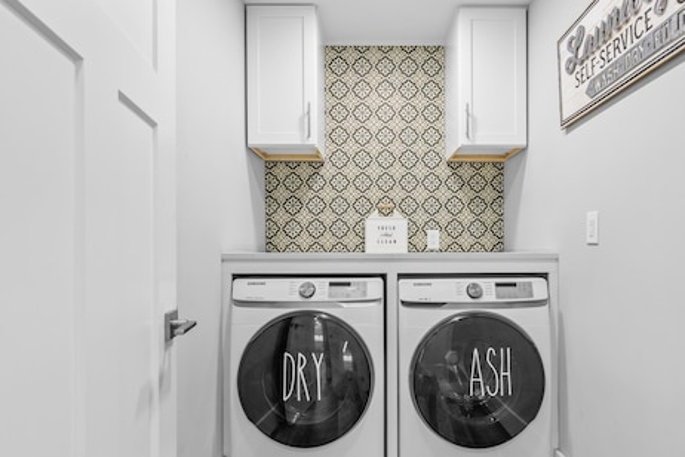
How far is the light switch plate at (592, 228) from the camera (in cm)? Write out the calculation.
Edges: (592, 211), (592, 245)
Actual size ≈ 12.8 cm
Size in the image = 245 − 211 = 34 px
Focal length ≈ 450 px
Distance from the camera = focal length × actual size ÷ size in the image = 450 × 12.8 ÷ 34 = 169.4 cm
